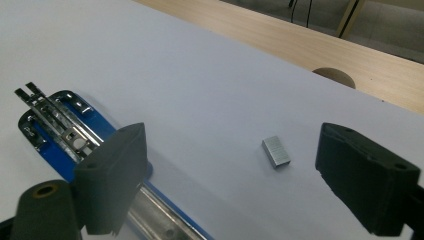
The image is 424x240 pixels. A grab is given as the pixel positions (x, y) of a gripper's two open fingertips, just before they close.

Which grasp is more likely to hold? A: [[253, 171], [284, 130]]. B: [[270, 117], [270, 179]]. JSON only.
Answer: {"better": "A", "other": "slips"}

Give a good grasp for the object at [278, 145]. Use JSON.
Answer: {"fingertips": [[255, 160], [294, 146]]}

